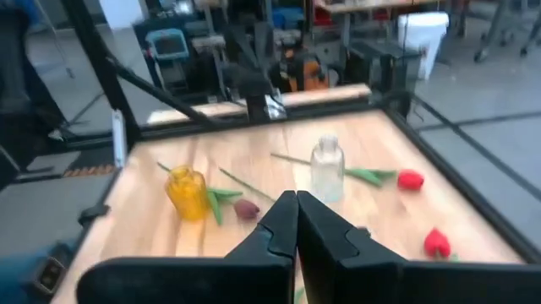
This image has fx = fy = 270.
is the yellow vase left of the jaws
Write 1 for yes and 0 for no.
1
From where this photo was taken, how far away is the yellow vase in m?
0.487
